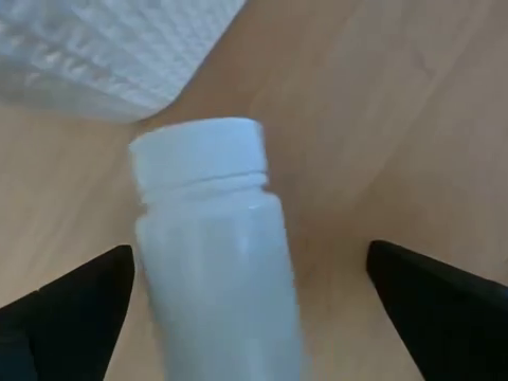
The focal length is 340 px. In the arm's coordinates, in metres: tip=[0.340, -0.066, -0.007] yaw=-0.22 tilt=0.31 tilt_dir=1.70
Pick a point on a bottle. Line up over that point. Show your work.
Bottle: pixel (213, 249)
Where the gripper would land: (249, 253)
Gap right in the picture: about -0.008 m
Gap up in the picture: about 0.007 m
Picture right, in the arm's axes = (cos(yaw), sin(yaw)) = (cos(-0.22), sin(-0.22)) = (0.976, -0.218)
Picture up, in the arm's axes = (-sin(yaw), cos(yaw)) = (0.218, 0.976)
Move = gap right * picture right + gap up * picture up = -0.008 * (0.976, -0.218) + 0.007 * (0.218, 0.976) = (-0.006, 0.009) m
Target = tip + move = (0.340, -0.066) + (-0.006, 0.009) = (0.334, -0.057) m
Length of the move = sqrt((-0.006)^2 + 0.009^2) = 0.011 m
Lined up to begin with (within 0.02 m)? 0.011 < 0.02, so yes
